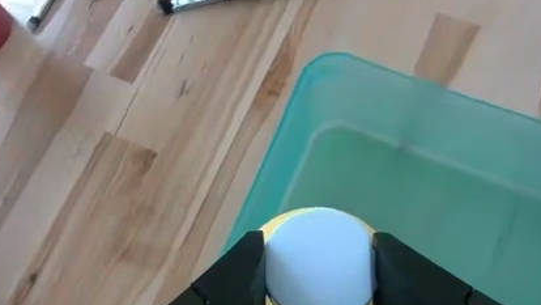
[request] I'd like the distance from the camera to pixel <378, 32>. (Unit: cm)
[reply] about 30.7 centimetres
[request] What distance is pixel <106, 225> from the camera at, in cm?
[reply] about 27.8 centimetres
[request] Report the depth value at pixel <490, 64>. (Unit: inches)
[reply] about 11.4 inches
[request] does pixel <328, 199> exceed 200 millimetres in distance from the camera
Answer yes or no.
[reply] yes
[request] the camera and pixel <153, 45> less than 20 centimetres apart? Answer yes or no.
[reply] no
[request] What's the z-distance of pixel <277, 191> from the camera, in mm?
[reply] about 273 millimetres
